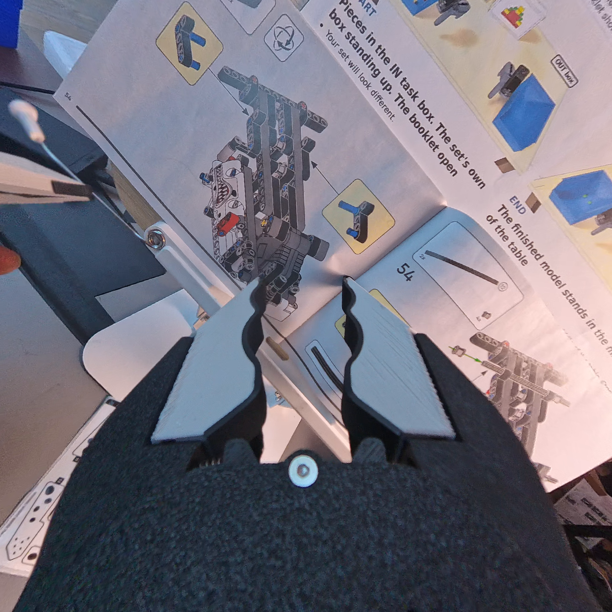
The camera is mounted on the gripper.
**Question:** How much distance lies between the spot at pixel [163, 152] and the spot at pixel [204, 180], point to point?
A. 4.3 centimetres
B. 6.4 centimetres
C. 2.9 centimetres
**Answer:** C.

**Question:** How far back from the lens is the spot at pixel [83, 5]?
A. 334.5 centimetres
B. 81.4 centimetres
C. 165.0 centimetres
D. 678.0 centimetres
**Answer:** C.

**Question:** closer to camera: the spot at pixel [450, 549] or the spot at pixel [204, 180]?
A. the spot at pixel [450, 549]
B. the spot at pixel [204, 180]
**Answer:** A.

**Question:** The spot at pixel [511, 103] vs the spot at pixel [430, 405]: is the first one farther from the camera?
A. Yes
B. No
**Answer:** A.

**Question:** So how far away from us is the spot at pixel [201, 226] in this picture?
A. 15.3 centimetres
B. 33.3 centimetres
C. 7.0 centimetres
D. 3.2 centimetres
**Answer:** A.

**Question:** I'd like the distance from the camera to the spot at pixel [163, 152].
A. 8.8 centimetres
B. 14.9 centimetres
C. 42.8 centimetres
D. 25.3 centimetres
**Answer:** B.

